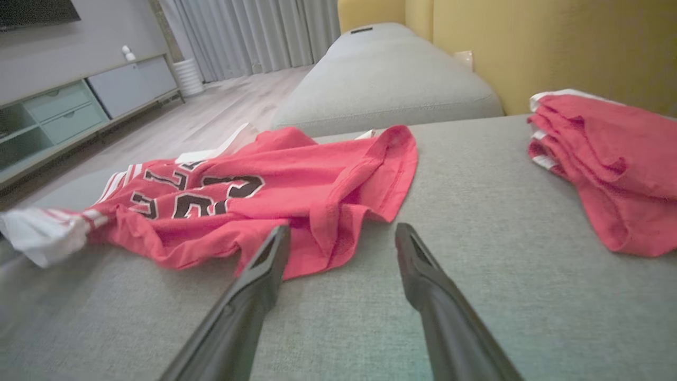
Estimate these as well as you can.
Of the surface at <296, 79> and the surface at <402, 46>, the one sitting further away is the surface at <296, 79>.
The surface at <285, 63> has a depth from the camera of three hundred forty-three centimetres.
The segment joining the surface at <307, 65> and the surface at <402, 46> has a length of two hundred seventy-six centimetres.
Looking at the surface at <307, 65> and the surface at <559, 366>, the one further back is the surface at <307, 65>.
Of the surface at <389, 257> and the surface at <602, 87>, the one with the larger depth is the surface at <602, 87>.
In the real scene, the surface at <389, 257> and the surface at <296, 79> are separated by two hundred ninety-eight centimetres, point to point.
